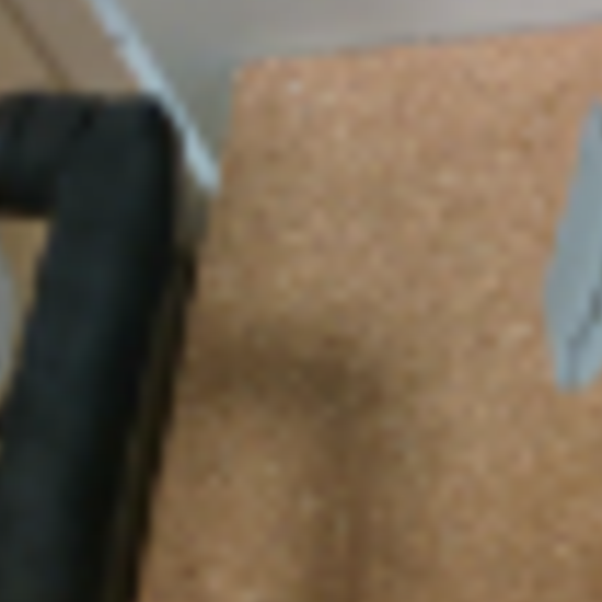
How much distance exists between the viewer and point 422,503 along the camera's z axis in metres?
0.394

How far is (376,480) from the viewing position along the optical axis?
0.402 m

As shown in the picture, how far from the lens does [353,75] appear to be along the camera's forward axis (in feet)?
1.633

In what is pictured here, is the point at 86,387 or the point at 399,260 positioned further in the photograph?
the point at 399,260

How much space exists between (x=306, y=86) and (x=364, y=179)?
5.8 centimetres

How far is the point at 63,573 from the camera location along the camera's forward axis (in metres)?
0.242

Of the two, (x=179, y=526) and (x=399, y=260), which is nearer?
(x=179, y=526)

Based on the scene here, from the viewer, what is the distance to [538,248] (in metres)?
0.430

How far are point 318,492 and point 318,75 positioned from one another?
0.185 meters

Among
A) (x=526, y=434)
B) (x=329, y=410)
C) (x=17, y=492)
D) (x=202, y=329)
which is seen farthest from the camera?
(x=202, y=329)

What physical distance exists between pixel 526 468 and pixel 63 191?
18.0cm

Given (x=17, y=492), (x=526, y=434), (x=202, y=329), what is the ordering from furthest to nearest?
(x=202, y=329)
(x=526, y=434)
(x=17, y=492)

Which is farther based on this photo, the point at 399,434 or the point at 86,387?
the point at 399,434

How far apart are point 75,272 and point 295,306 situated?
0.586ft

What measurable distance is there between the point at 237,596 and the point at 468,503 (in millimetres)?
81

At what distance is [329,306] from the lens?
443 millimetres

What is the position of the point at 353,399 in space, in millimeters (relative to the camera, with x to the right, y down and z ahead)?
(18, 34, 421)

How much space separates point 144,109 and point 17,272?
98 mm

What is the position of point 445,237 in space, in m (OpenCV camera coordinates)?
(0.053, -0.023, 0.444)

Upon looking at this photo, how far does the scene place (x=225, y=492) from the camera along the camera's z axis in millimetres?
417

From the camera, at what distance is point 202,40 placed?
509 mm

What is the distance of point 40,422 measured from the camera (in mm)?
257

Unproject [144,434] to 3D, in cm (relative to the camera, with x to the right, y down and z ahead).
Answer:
(-5.6, 4.8, 43.9)
